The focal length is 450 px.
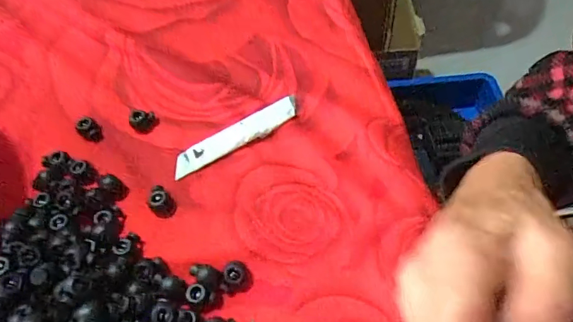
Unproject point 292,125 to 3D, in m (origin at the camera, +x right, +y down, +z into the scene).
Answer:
(0.004, -0.027, 0.337)

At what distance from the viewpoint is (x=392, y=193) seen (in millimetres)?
304

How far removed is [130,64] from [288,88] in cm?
13.6

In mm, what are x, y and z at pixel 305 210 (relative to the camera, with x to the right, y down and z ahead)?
(13, 33, 300)

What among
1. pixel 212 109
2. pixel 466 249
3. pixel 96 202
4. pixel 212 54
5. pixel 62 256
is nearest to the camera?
pixel 466 249

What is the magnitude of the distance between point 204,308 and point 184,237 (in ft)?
0.164

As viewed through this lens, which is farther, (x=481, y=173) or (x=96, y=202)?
(x=96, y=202)

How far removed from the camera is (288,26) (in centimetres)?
39.9

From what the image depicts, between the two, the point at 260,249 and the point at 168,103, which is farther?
the point at 168,103

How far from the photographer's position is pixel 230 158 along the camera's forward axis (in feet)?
1.068

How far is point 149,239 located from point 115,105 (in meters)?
0.122

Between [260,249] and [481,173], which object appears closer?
[481,173]

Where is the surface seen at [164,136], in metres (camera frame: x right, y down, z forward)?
(-0.093, -0.019, 0.343)

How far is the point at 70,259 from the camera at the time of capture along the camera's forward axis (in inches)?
10.50

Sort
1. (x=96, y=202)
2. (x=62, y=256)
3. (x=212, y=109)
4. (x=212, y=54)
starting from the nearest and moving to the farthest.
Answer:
(x=62, y=256) → (x=96, y=202) → (x=212, y=109) → (x=212, y=54)

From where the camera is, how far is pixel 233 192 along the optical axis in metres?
0.313

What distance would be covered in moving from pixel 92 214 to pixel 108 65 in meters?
0.146

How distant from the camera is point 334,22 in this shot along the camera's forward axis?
39.9 centimetres

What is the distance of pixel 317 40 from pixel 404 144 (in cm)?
12.8

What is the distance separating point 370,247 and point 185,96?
18.7 cm

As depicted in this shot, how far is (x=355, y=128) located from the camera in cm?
33.6

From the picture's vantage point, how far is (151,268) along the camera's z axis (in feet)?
0.918

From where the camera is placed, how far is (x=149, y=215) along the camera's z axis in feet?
1.002
